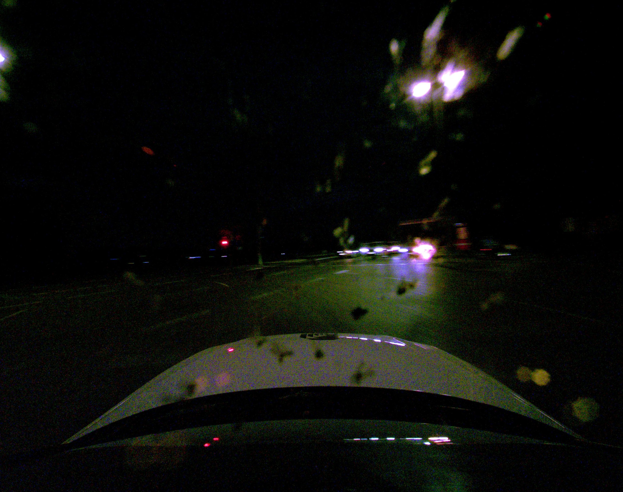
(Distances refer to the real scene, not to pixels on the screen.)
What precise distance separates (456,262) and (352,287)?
9.25 meters

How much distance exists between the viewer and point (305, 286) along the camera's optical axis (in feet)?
29.4

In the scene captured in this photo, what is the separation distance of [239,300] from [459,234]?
42.3 m

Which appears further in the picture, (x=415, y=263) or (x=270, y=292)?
(x=415, y=263)

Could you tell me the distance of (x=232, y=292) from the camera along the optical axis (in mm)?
8503

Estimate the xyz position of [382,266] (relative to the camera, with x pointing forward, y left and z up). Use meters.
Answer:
(14.96, -4.29, -1.36)

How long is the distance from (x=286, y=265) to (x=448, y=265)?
448 inches

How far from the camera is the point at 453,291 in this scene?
680cm

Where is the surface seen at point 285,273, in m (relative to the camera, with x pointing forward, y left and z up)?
(13.82, 1.80, -1.68)

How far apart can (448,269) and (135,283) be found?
16539mm

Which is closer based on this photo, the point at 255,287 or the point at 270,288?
the point at 270,288

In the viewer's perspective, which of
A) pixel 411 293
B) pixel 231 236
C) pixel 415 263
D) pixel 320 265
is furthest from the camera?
pixel 231 236

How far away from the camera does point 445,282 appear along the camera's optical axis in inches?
322

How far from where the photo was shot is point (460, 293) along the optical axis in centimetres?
650

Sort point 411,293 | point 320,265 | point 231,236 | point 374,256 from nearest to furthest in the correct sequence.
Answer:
point 411,293 → point 320,265 → point 231,236 → point 374,256

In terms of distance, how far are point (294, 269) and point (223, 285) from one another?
582cm

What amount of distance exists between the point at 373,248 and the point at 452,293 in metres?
17.2

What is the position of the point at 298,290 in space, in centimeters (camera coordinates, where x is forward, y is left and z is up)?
(827, 60, -159)

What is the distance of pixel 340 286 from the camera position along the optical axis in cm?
857

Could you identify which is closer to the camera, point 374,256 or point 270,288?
point 270,288

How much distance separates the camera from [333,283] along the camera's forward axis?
9358 mm

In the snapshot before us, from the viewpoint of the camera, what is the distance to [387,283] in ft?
28.9

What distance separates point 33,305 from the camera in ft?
25.5
